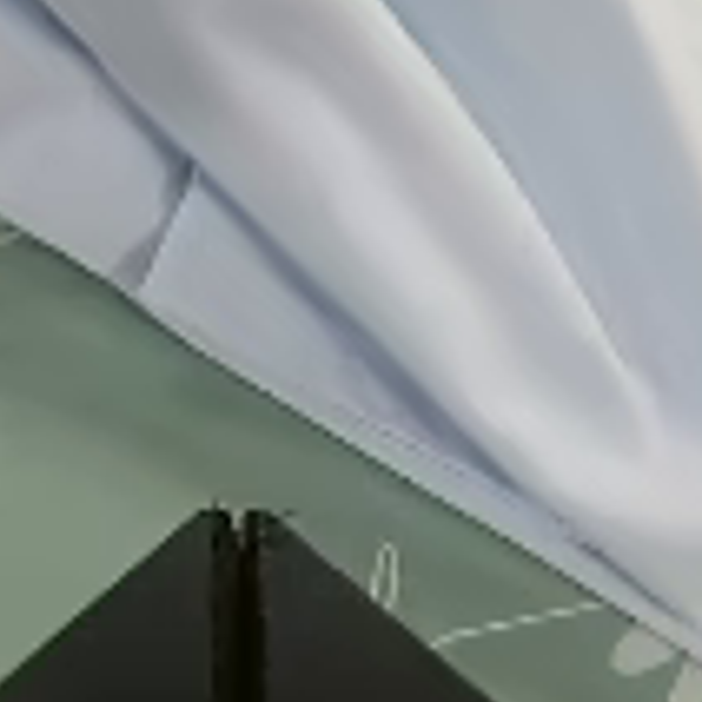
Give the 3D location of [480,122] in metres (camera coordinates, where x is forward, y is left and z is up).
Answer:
(0.453, -0.036, 0.065)

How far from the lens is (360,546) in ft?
1.353

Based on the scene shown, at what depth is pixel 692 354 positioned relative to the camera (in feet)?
1.595

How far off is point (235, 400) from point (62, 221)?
62mm

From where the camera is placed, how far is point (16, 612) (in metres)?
0.357

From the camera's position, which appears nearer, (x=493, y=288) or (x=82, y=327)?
(x=82, y=327)

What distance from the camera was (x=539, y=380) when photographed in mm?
452

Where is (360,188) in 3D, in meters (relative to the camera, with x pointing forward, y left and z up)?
(0.426, -0.003, 0.043)

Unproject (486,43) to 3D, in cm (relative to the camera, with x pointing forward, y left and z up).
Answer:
(45.7, -3.9, 8.8)

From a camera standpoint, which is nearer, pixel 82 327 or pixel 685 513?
pixel 82 327

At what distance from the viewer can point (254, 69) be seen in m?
0.410

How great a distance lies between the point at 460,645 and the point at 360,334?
8.7 cm

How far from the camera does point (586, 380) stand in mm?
462

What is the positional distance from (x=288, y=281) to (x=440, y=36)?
9.0 cm

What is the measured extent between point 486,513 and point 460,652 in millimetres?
38

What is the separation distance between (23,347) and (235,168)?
7.5 centimetres

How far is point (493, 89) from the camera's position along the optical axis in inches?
17.99

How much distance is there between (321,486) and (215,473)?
0.031m

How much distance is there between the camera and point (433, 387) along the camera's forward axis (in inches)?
17.00

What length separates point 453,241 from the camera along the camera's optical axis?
44.1cm

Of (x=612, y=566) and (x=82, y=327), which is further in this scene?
(x=612, y=566)
